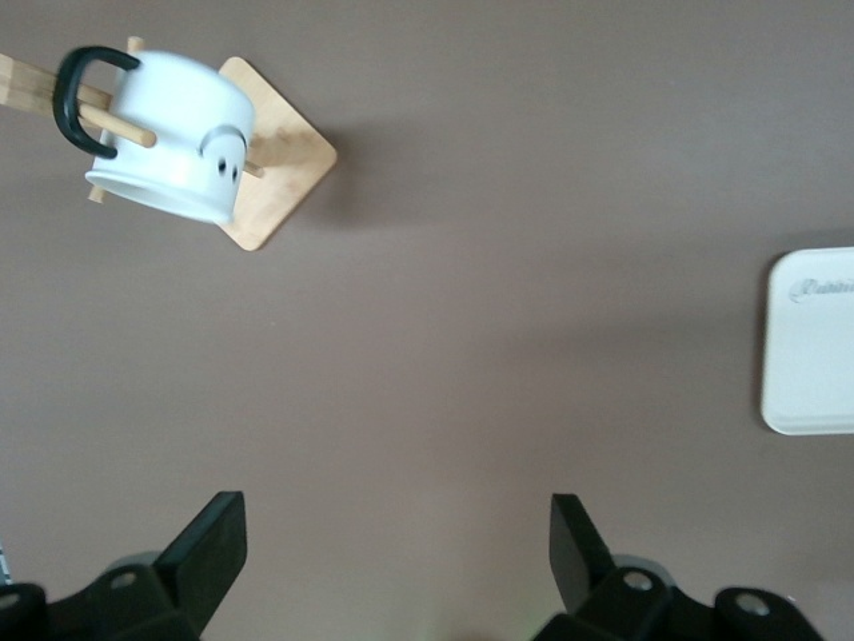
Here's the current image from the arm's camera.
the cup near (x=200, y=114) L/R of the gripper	Left.
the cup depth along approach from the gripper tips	17.8 centimetres.
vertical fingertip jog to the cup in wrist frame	18.2 centimetres up.
